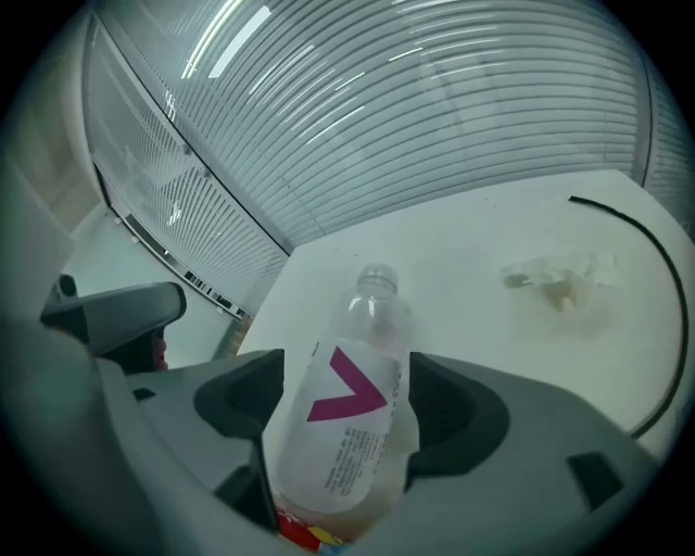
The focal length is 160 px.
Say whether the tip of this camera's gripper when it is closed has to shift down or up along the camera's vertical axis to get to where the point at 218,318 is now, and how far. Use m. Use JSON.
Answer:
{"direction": "down", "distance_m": 0.468}

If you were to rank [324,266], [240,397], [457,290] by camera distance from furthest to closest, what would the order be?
[324,266] > [457,290] > [240,397]

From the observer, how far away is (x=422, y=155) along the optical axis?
235 mm

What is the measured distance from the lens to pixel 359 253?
268 mm

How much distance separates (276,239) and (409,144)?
0.434 m

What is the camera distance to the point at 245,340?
0.281m

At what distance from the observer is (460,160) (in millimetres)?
218

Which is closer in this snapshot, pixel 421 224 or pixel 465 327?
pixel 465 327

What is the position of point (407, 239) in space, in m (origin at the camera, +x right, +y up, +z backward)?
(0.086, 0.053, -0.229)

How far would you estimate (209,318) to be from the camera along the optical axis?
1528 mm

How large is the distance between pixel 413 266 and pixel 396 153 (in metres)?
0.213

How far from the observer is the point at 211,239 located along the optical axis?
1.833ft

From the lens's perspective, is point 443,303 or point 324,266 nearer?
point 443,303

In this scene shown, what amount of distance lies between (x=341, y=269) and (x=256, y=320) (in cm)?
21.1

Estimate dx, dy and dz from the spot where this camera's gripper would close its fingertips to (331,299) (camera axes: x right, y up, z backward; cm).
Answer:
(-1.8, 1.8, -12.9)

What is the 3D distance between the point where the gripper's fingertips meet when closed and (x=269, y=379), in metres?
0.049

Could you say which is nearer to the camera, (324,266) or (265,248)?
(324,266)

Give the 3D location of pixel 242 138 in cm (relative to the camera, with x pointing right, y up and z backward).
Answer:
(-24.0, 31.0, -26.4)

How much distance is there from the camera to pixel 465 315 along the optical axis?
0.127m

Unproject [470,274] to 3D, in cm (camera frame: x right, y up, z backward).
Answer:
(12.5, 0.1, -14.6)

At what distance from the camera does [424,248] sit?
0.663 feet

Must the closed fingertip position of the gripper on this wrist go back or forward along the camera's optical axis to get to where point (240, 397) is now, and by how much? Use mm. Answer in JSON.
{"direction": "back", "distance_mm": 58}

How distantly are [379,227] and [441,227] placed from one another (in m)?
0.110

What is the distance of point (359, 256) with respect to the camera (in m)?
0.263

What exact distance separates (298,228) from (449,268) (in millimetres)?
411

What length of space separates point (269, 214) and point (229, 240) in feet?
0.810

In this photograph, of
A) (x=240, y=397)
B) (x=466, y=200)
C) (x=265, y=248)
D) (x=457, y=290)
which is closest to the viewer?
(x=240, y=397)
